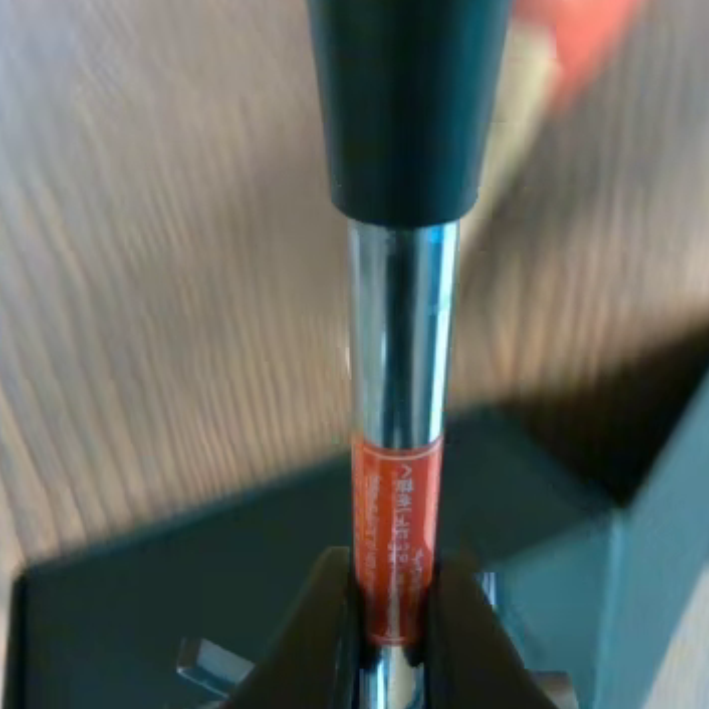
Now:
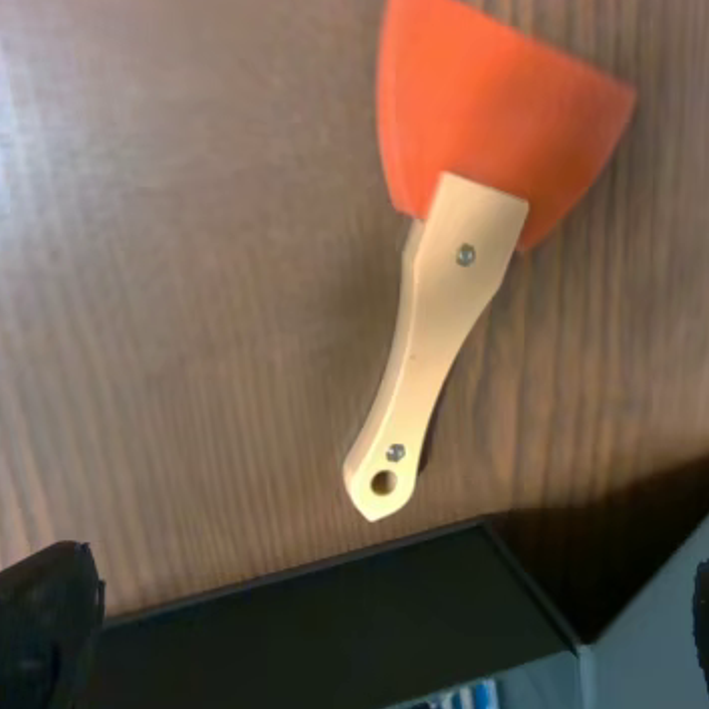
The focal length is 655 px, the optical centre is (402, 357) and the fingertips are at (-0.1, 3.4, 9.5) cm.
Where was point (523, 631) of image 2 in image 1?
[547, 507]
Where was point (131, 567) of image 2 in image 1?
[120, 480]
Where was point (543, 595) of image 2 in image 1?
[562, 476]
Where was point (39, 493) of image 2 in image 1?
[6, 411]
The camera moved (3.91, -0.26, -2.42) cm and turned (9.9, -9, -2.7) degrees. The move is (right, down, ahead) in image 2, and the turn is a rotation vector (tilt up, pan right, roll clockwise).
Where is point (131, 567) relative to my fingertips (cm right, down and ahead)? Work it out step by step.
In image 1: (120, 480)
Lens distortion: small
With the camera's turn undone = (120, 480) rotated by (-9.9, 9, 2.7) degrees = (218, 581)
Parallax in x = 218 - 131 = 87 px
Pixels from centre = 218 - 402 = -184 px
Depth = (focal length * move right - pixels from centre * move ahead) / parallax = (655 * 3.91 - (-184) * (-2.42)) / 87 = (2561.05 - 445.28) / 87 = 2115.77 / 87 = 24.3 cm
Right of the camera = (x - centre x) * depth / focal length = (131 - 402) * 24.3 / 655 = -10.1 cm
Down from the camera = (y - centre y) * depth / focal length = (567 - 357) * 24.3 / 655 = 7.8 cm
From the fingertips = (right, down, depth) - fingertips = (-10.1, 7.8, 24.3) - (-0.1, 3.4, 9.5) = (-10.0, 4.4, 14.8) cm
Between the fingers? no
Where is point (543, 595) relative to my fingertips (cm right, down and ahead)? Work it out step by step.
In image 1: (562, 476)
Lens distortion: small
With the camera's turn undone = (562, 476) rotated by (-9.9, 9, 2.7) degrees = (679, 619)
Parallax in x = 679 - 543 = 136 px
Pixels from centre = 679 - 402 = 277 px
Depth = (focal length * move right - pixels from centre * move ahead) / parallax = (655 * 3.91 - 277 * (-2.42)) / 136 = (2561.05 - (-670.34)) / 136 = 3231.39 / 136 = 23.8 cm
Right of the camera = (x - centre x) * depth / focal length = (543 - 402) * 23.8 / 655 = 5.1 cm
Down from the camera = (y - centre y) * depth / focal length = (595 - 357) * 23.8 / 655 = 8.6 cm
From the fingertips = (right, down, depth) - fingertips = (5.1, 8.6, 23.8) - (-0.1, 3.4, 9.5) = (5.2, 5.2, 14.3) cm
Between the fingers? no
